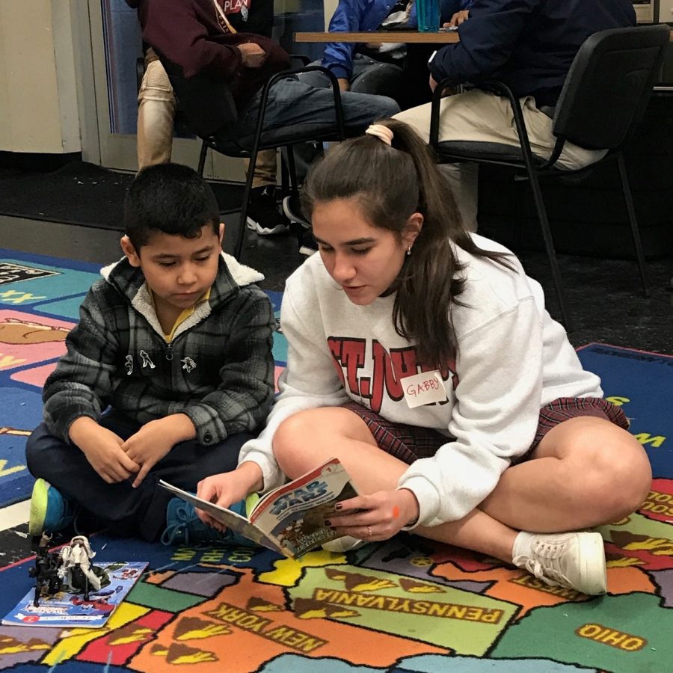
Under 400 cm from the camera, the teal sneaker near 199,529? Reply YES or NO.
YES
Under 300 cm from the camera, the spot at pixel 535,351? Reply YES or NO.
YES
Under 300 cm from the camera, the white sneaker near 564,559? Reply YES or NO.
YES
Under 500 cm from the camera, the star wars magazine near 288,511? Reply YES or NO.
YES
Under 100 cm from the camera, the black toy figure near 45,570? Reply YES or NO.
NO
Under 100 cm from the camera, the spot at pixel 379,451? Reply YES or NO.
NO
